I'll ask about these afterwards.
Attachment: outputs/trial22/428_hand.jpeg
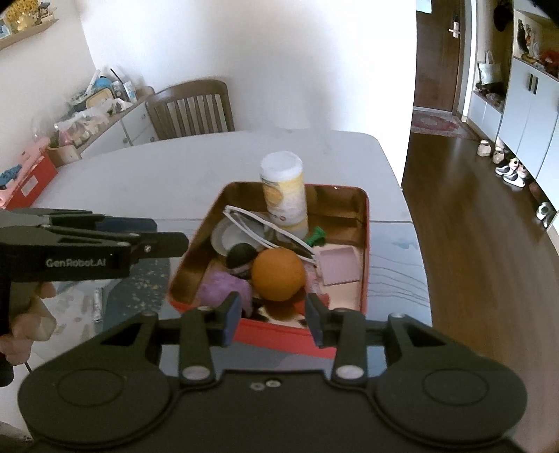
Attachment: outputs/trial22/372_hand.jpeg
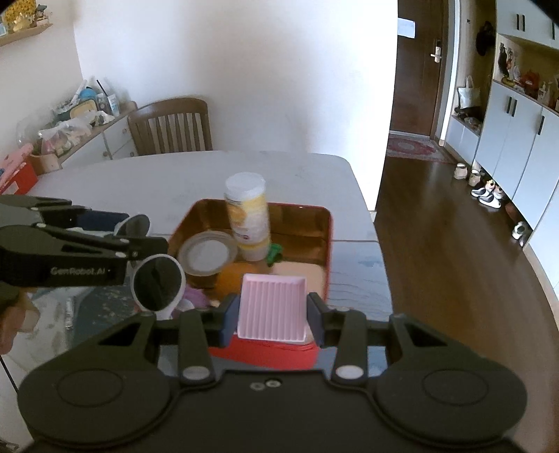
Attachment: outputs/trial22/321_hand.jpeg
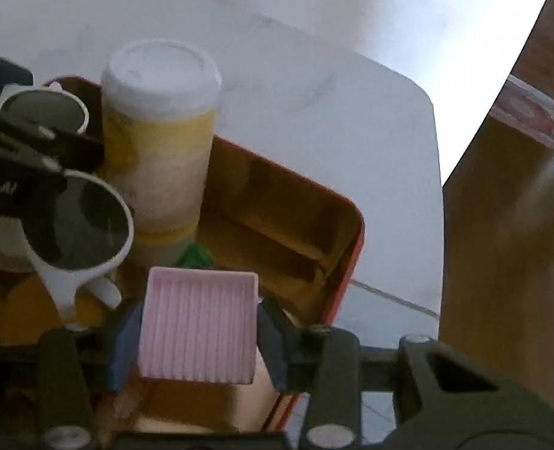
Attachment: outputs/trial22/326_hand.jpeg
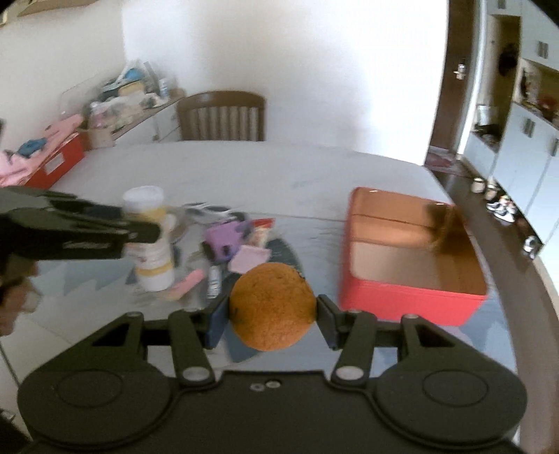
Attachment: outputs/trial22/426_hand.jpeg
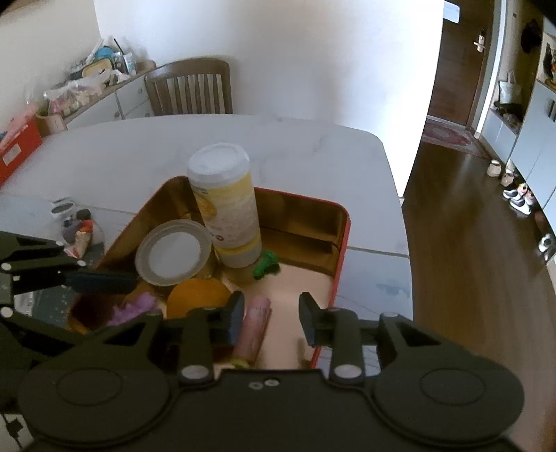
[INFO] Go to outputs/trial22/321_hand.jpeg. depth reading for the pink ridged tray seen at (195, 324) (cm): 14.3
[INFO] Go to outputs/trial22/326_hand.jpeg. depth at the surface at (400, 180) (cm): 51.6
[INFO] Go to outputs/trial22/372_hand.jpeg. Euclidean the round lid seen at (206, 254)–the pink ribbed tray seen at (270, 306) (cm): 19.2
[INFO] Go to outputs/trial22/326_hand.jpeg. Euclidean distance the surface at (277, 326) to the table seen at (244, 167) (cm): 47.6
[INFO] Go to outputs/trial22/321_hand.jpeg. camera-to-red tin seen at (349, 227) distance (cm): 21.0
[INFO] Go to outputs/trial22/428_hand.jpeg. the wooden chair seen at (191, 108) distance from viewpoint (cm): 113.3
